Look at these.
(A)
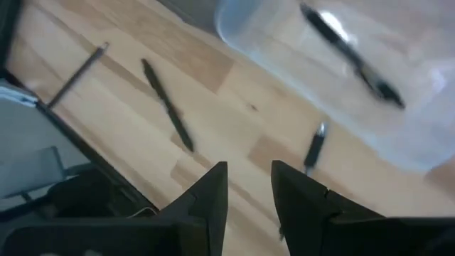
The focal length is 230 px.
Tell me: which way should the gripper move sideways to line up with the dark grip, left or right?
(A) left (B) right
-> (B) right
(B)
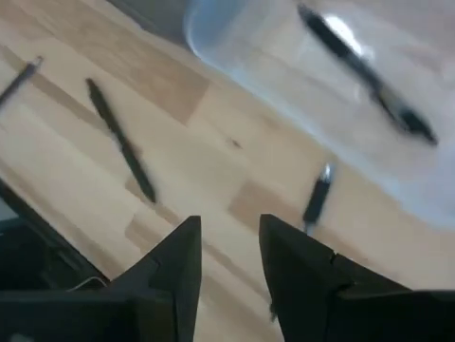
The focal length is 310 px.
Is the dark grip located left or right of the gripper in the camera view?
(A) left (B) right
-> (B) right
